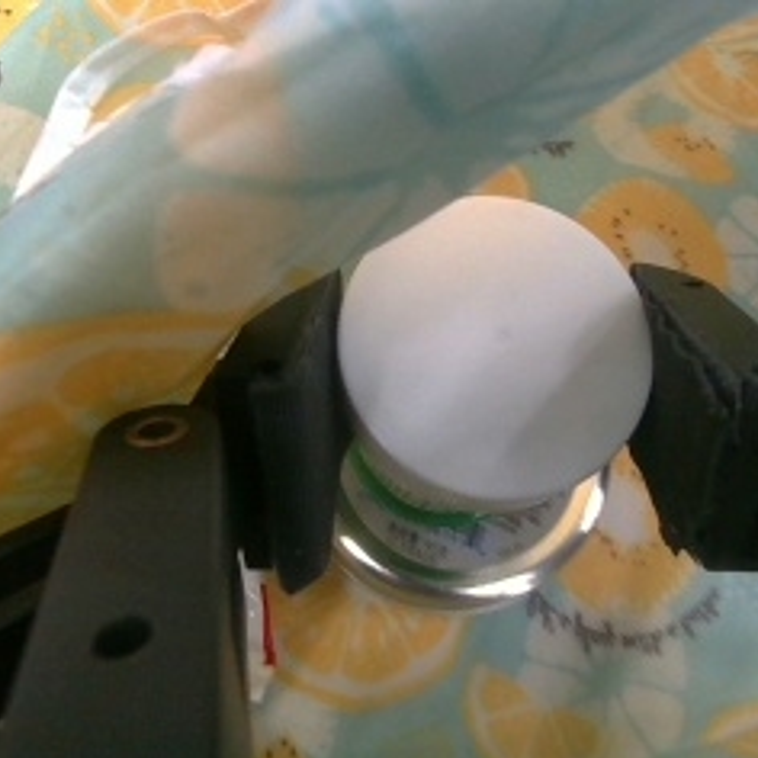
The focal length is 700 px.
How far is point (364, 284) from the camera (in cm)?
8.4
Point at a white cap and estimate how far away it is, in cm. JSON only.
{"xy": [496, 332], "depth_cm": 8.3}
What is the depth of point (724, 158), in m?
0.212
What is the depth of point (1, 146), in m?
0.158
